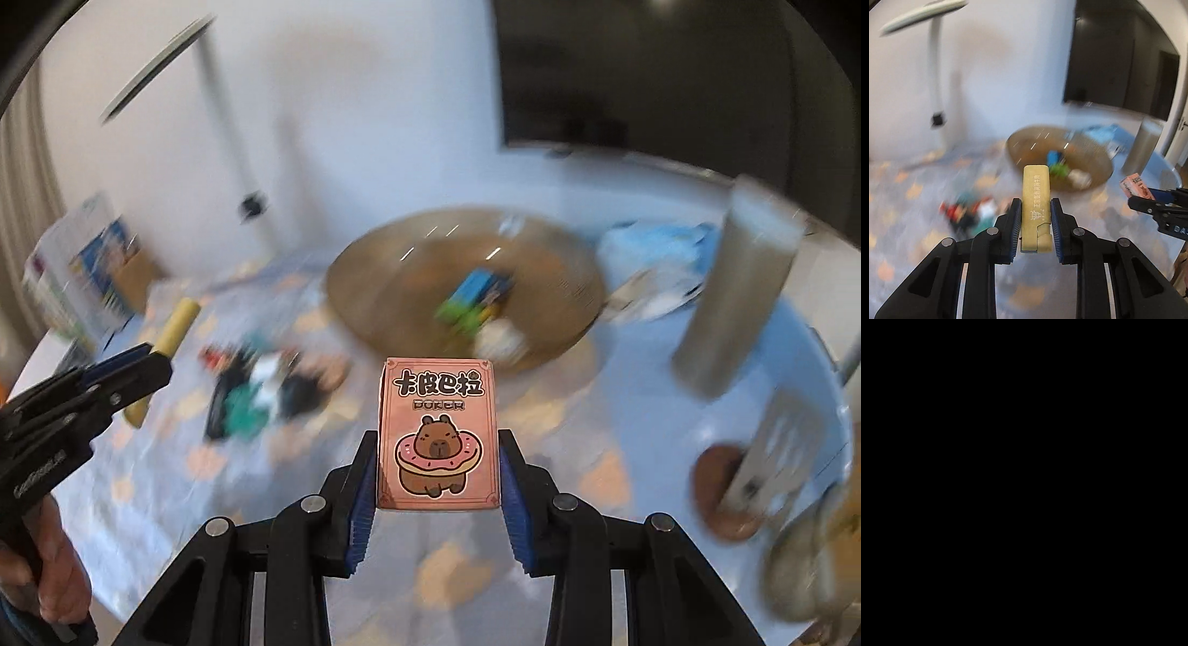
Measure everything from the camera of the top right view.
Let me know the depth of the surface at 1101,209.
About 295 mm
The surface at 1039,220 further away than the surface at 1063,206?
No
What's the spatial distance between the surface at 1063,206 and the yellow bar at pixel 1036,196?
About 200 mm
